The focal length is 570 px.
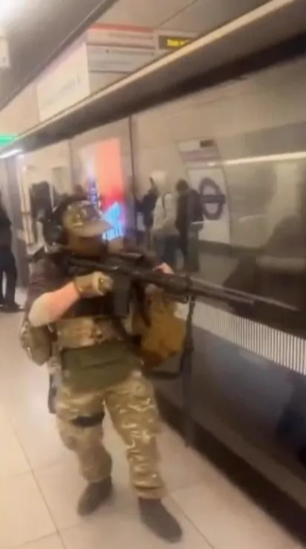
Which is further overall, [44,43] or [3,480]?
[44,43]

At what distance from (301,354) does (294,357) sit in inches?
2.0

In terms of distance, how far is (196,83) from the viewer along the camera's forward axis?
5.72 feet

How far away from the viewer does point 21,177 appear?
15.2 feet

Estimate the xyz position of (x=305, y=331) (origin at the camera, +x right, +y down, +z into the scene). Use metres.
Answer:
(0.38, 0.14, 1.40)

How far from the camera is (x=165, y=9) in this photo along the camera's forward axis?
157 cm

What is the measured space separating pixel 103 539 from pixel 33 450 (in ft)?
2.10

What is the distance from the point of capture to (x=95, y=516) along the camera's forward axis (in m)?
1.69

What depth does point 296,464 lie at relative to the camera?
1.54m

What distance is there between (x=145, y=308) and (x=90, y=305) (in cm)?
16

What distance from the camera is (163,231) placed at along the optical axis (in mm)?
2168

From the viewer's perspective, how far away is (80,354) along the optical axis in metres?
1.57

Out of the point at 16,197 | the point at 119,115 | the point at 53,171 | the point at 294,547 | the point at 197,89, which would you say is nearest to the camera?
the point at 294,547

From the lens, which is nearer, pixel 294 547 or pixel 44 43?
pixel 294 547

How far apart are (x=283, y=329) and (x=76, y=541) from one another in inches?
32.2

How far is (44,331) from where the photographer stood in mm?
1611

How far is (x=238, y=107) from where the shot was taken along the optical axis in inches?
65.9

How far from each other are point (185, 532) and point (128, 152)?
4.89ft

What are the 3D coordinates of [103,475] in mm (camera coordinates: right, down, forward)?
(-148, 604, 1711)

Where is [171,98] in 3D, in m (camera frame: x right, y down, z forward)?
(0.06, -0.60, 1.94)

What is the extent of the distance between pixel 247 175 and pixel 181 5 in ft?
1.67

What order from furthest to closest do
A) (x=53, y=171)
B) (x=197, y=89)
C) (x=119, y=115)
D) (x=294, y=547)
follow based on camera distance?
(x=53, y=171) > (x=119, y=115) > (x=197, y=89) > (x=294, y=547)

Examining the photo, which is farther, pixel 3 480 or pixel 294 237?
pixel 3 480
